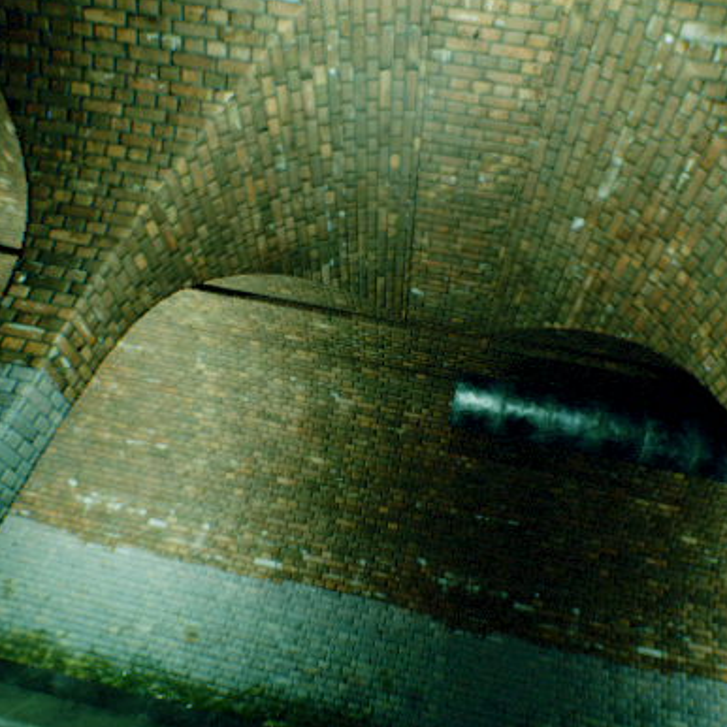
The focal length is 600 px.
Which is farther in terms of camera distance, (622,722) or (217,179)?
(622,722)

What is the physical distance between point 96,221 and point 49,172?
518 mm

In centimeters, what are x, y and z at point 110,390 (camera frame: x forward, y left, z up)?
(872, 358, -40)

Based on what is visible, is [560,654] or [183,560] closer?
[560,654]

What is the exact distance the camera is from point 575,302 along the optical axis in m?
5.43

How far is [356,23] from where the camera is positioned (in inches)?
158

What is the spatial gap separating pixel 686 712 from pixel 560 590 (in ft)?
6.35

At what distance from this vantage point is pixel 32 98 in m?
4.34

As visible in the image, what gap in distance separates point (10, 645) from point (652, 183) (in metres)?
8.65

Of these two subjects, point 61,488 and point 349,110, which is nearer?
point 349,110

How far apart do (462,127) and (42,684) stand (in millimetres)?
7684

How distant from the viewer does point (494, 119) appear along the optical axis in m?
4.47

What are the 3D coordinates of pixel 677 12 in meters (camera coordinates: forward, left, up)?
(3.44, -1.80, 2.00)

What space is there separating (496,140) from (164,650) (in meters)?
6.92

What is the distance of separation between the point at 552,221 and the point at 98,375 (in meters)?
6.62

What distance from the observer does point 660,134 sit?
12.8 feet

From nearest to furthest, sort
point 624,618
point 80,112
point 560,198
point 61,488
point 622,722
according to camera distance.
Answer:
point 80,112, point 560,198, point 622,722, point 624,618, point 61,488

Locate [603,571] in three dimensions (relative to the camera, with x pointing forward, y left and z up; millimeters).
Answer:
(7711, -3171, -2746)

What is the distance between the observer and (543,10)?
3775mm

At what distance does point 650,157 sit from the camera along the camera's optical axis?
405 centimetres

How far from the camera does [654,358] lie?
6.16 metres

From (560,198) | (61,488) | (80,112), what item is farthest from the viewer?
(61,488)

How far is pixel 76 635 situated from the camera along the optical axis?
7587 mm
